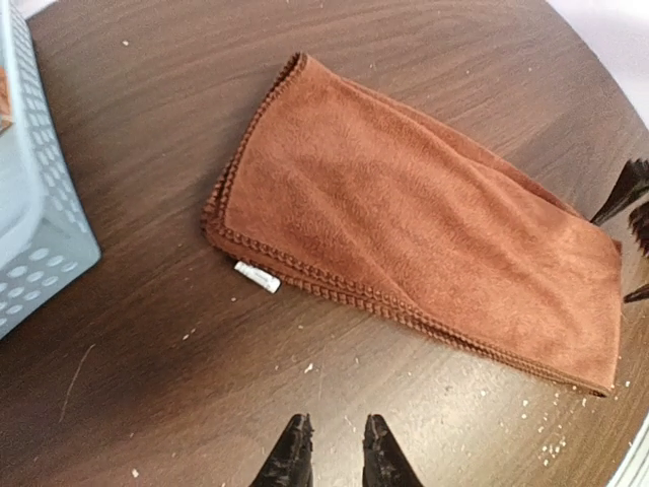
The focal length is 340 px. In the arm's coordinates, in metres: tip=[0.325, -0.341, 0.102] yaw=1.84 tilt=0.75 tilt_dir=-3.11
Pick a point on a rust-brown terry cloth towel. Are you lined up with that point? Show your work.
Rust-brown terry cloth towel: pixel (350, 195)
Where the gripper would land if it went straight down: (301, 397)
Error right in the picture ~ 0.024 m
Error up in the picture ~ 0.115 m
Picture right, in the arm's axes = (cos(yaw), sin(yaw)) = (cos(1.84), sin(1.84)) = (-0.266, 0.964)
Picture up, in the arm's axes = (-sin(yaw), cos(yaw)) = (-0.964, -0.266)
Move = error right * picture right + error up * picture up = 0.024 * (-0.266, 0.964) + 0.115 * (-0.964, -0.266) = (-0.117, -0.007) m
New position = tip + move = (0.325, -0.341) + (-0.117, -0.007) = (0.208, -0.348) m
Distance to move = sqrt((-0.117)**2 + (-0.007)**2) = 0.117 m
Lined up (within 0.02 m)? 0.117 >= 0.02, so no
